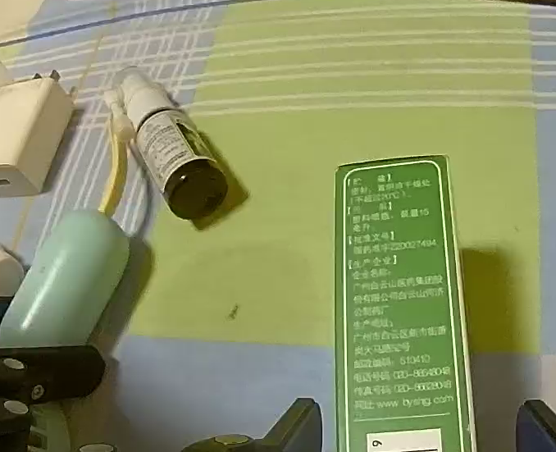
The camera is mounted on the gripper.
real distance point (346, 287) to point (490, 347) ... 8 centimeters.
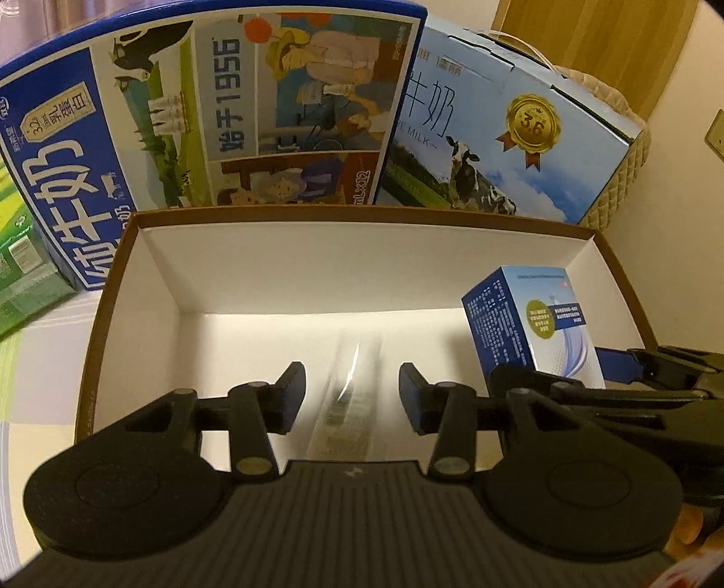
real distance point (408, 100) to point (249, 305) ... 24 centimeters.
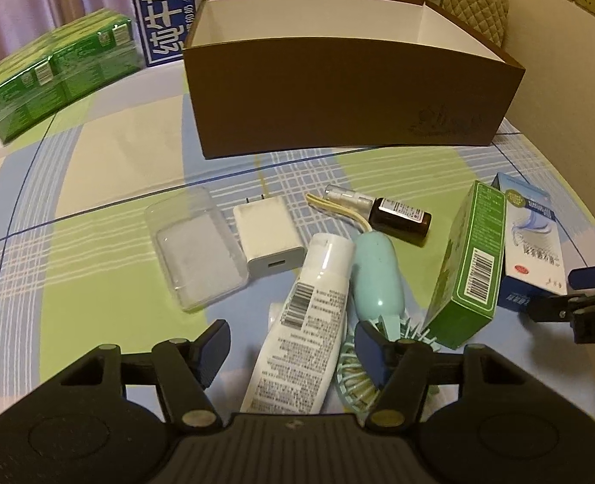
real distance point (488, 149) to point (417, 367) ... 36 centimeters.
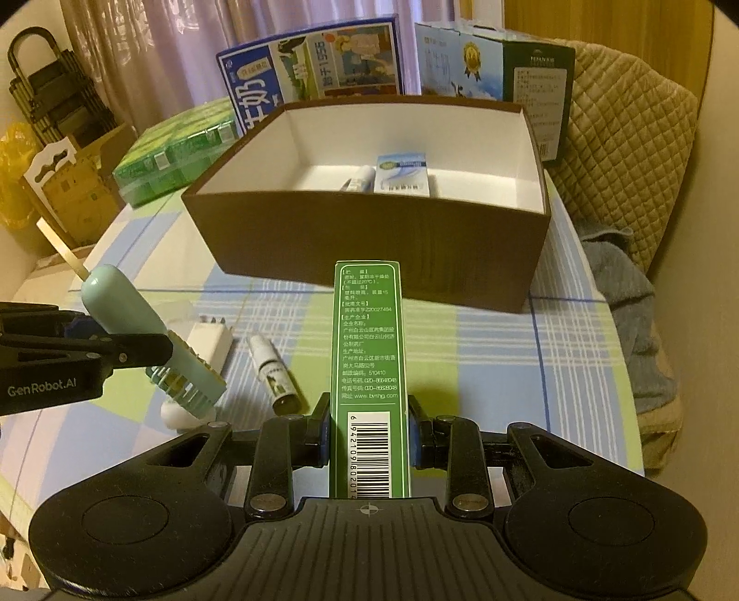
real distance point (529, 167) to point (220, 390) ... 35 centimeters.
